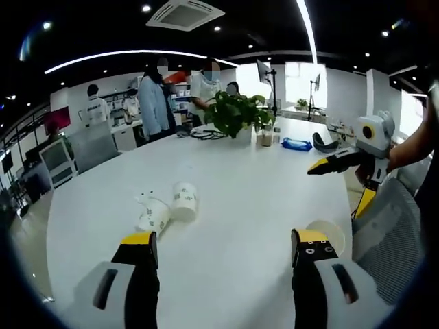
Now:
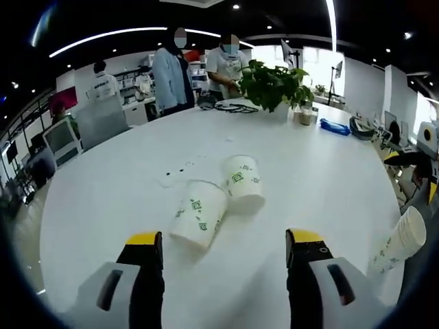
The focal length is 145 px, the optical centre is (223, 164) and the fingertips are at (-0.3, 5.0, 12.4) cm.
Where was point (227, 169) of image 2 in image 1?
[174, 191]
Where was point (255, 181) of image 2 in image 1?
[188, 199]
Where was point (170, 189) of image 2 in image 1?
[141, 205]
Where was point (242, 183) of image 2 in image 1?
[179, 200]
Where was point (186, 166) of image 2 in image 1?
[155, 188]
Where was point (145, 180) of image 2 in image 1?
[127, 198]
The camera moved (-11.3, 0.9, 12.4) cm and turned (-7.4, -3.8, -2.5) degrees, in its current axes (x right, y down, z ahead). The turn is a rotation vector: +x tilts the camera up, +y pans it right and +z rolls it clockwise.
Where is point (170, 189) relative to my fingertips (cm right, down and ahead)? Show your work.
In image 1: (141, 205)
Lens distortion: too large to triangulate
Depth ≈ 28.8 cm
Right of the camera ≈ -11.0 cm
Down from the camera ≈ 5.3 cm
From the fingertips = (right, down, depth) − fingertips = (-11.0, 5.3, 28.8) − (-0.3, 5.0, 12.4) = (-10.7, 0.3, 16.4) cm
Would the fingertips close on that exact spot? no
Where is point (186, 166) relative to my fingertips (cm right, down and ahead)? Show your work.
In image 1: (155, 188)
Lens distortion: too large to triangulate
Depth ≈ 35.8 cm
Right of the camera = (x − centre x) × depth ÷ focal length = (186 − 223) × 35.8 ÷ 145 = -9.1 cm
Down from the camera = (y − centre y) × depth ÷ focal length = (166 − 164) × 35.8 ÷ 145 = 0.5 cm
From the fingertips = (right, down, depth) − fingertips = (-9.1, 0.5, 35.8) − (-0.3, 5.0, 12.4) = (-8.8, -4.5, 23.4) cm
Would the fingertips close on that exact spot? no
